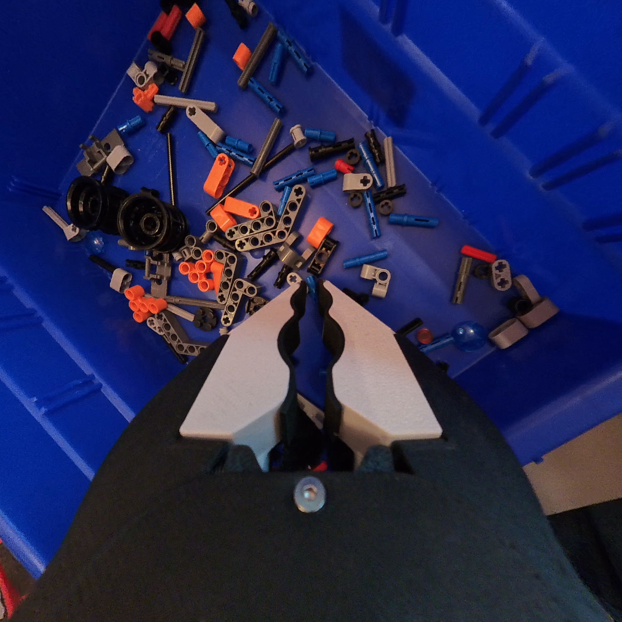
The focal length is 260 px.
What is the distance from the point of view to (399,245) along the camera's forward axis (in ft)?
0.466

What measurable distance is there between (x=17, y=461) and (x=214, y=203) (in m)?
0.145

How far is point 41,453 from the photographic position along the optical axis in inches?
4.14

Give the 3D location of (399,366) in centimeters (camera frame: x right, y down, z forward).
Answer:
(2.8, 1.7, 8.1)

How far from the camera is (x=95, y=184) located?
15.2cm

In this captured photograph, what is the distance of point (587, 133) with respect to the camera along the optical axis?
0.210ft

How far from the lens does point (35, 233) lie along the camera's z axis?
6.50 inches

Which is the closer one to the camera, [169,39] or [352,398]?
[352,398]

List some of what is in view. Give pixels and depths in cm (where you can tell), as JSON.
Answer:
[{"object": "blue bin", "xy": [474, 99], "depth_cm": 8.1}, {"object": "short blue pin", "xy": [310, 282]}, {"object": "grey connector", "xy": [375, 275], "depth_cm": 13.9}]

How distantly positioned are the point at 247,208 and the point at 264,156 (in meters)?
0.029

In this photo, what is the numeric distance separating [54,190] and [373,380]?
239 mm

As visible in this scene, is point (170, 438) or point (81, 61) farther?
point (81, 61)

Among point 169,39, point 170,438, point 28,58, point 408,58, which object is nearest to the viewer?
point 170,438

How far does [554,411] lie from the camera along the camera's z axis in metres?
0.094

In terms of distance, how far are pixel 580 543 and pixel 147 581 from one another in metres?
0.424

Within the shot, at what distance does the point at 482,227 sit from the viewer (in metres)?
0.125

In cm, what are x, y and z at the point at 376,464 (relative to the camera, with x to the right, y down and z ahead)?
(1.4, 3.3, 5.7)

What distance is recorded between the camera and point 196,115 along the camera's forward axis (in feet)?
0.481
